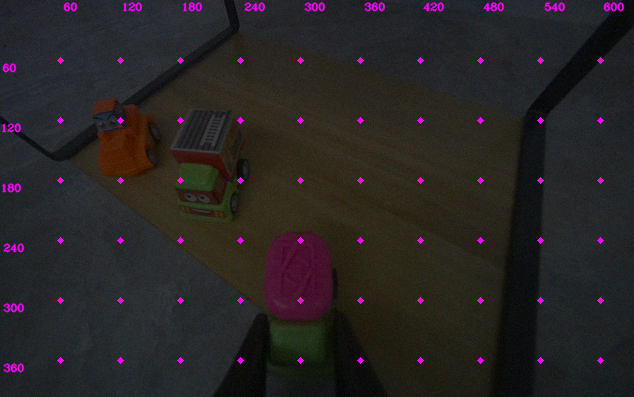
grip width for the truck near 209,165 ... 3.9cm
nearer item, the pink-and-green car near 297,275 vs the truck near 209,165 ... the pink-and-green car
